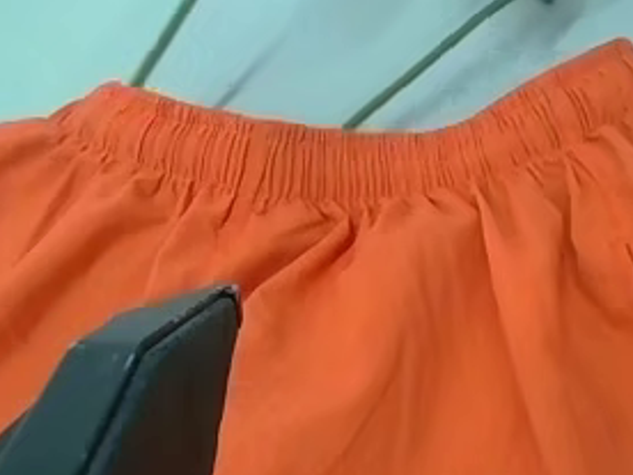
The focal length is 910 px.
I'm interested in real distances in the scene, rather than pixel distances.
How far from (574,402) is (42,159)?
217mm

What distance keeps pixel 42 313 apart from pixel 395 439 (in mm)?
127

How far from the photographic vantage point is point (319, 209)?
30.9 centimetres

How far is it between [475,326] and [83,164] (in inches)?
6.33

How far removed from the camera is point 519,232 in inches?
10.78

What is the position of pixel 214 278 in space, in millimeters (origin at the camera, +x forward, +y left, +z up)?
(298, 32, -13)

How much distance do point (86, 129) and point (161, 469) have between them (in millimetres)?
286

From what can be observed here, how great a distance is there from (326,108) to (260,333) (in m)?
0.130

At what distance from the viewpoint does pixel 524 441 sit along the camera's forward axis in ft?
0.785

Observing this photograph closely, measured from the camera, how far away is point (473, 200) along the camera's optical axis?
0.293 metres

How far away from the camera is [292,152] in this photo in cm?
31.9

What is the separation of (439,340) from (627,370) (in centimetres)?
5.5

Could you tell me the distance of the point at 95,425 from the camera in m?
0.073

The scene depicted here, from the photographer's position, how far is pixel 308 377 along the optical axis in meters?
0.267

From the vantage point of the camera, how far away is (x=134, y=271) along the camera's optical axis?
0.313 meters

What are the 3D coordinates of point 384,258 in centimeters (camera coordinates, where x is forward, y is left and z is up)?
(28.4, -2.1, -0.6)

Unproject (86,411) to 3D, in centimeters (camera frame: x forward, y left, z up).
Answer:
(7.5, 1.8, -1.4)

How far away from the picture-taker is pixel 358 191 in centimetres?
30.9
